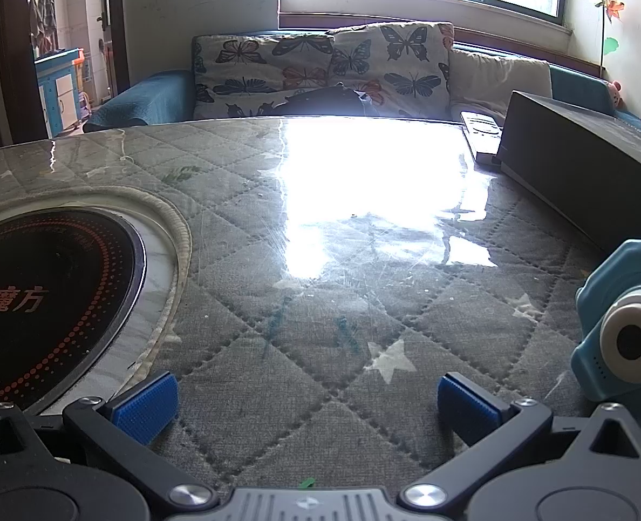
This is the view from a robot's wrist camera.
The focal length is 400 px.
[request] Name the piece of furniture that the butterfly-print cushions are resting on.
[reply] A blue sofa.
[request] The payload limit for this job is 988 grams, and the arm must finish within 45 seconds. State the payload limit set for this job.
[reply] 988 grams.
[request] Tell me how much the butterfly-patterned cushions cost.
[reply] Can't tell from the photo.
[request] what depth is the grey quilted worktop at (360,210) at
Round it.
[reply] 30 cm
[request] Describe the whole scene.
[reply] A table with a shiny, grey quilted cover fills most of the view, with a round black hob-like panel on the left, and a dark box and a light-blue object on the right. Behind it is a blue sofa with patterned cushions below a window, and a doorway leads to another room on the left. The dark gripper's fingers with blue pads reach in from the bottom edge.
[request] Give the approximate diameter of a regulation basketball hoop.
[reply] A regulation basketball hoop is about 46 centimetres (18 inches) across on the inside.
